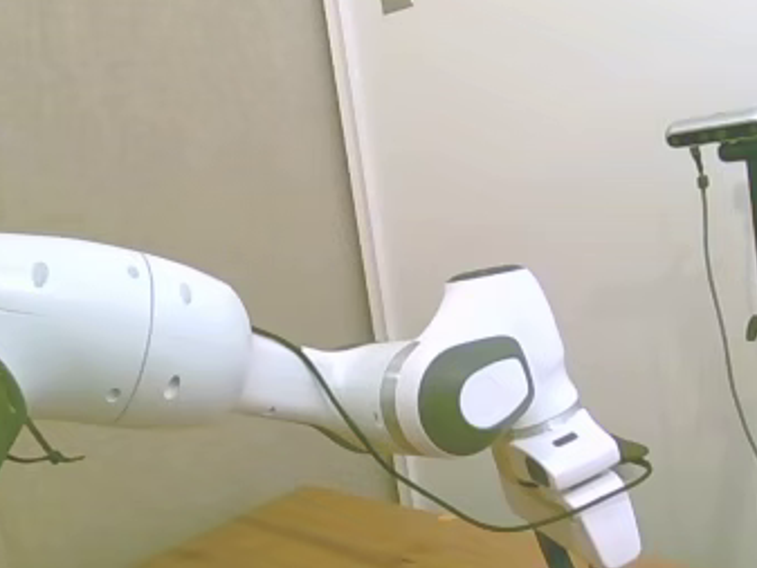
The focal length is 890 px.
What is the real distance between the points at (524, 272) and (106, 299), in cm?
34.8
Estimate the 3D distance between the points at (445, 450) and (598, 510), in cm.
13.3
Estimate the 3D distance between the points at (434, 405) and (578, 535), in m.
0.182
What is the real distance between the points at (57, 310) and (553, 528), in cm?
47.1
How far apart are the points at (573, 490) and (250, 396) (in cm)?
26.2
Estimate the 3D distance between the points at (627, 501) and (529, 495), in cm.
13.2
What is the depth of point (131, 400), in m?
0.517
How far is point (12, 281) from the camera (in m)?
0.460
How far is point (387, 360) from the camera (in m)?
0.700
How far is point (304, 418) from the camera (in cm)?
71.6
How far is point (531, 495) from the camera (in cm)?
81.1
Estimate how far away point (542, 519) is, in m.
0.808
